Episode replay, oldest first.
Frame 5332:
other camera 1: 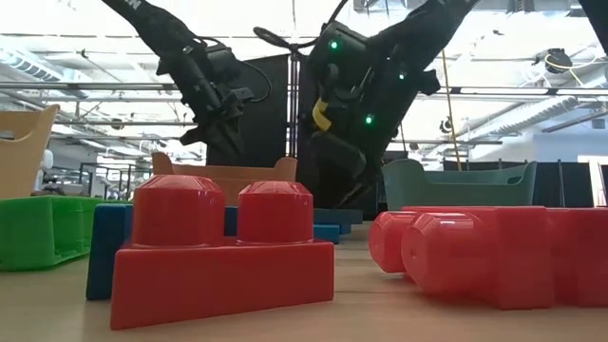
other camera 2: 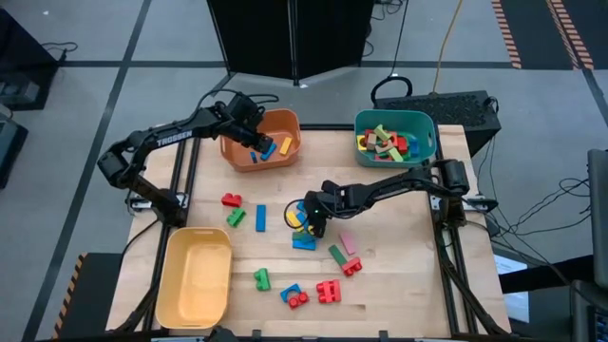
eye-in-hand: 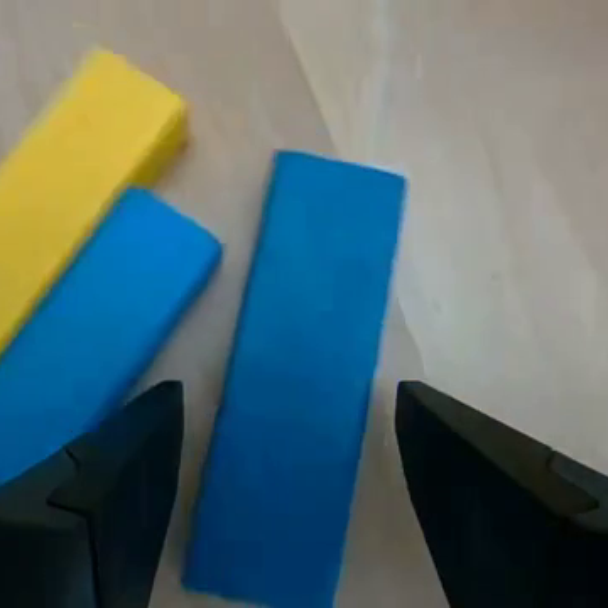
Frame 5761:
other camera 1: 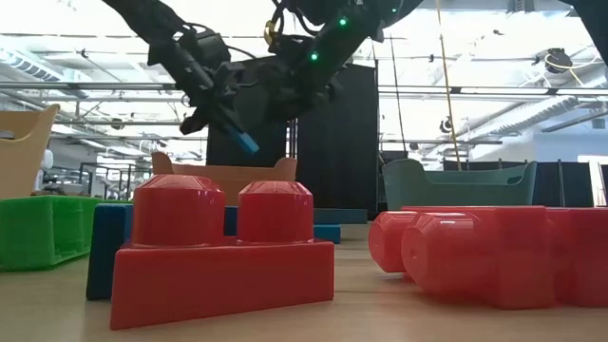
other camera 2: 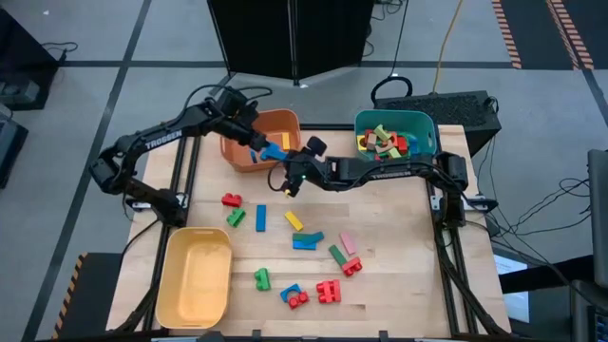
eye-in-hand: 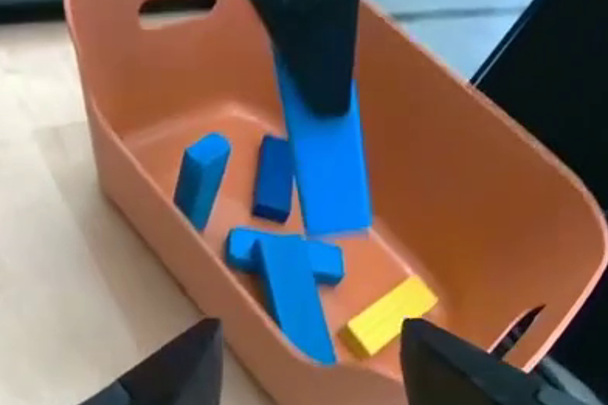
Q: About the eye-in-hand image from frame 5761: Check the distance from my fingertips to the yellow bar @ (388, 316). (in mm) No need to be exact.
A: ~219 mm
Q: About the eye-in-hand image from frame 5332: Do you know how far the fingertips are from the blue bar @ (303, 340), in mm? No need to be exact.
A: ~12 mm
